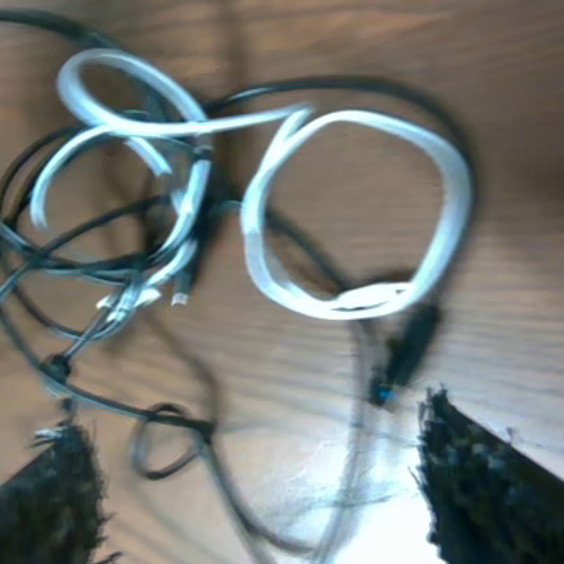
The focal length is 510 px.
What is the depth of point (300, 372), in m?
0.231
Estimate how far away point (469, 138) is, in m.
0.196
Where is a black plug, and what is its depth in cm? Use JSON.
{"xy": [409, 347], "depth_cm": 20.5}
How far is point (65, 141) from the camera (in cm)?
32.9
